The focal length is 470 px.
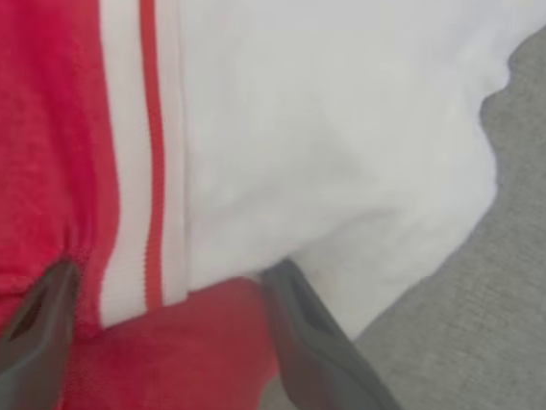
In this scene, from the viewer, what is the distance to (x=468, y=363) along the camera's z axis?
14.2cm

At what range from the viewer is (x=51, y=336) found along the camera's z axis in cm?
7.5

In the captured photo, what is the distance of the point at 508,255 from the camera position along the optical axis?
0.485ft

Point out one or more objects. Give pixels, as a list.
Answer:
- white sleeve (331,99)

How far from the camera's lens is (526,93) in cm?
15.6

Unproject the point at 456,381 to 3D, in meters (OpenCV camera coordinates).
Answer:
(0.052, 0.051, 0.140)

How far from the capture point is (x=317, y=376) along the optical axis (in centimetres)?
7.7

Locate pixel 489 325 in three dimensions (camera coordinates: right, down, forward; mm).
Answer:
(62, 35, 144)

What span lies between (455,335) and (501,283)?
2.1cm

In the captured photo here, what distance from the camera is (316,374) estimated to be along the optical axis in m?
0.077

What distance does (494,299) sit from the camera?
145mm

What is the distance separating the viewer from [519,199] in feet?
0.495
